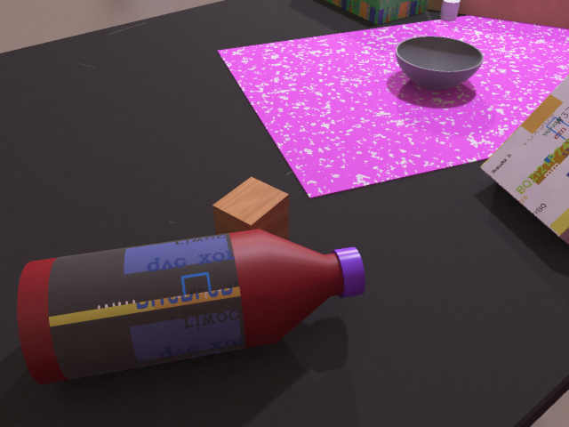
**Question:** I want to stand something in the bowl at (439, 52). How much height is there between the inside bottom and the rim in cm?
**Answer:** 3.1

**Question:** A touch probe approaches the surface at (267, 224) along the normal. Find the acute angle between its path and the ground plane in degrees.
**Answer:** 0

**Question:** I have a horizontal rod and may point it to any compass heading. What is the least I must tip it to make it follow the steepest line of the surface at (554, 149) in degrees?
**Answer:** 50

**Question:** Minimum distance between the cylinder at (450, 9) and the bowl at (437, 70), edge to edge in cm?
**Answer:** 15.0

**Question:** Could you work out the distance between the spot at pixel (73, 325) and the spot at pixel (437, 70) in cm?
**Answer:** 43.4

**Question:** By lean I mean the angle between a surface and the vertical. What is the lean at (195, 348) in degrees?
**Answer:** 7

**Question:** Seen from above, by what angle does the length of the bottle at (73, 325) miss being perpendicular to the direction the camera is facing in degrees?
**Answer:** 12

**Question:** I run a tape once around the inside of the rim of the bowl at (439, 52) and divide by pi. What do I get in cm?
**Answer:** 9.0

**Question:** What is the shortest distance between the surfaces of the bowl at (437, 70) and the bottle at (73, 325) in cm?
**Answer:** 29.0

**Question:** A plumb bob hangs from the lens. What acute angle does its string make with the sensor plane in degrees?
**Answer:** 40

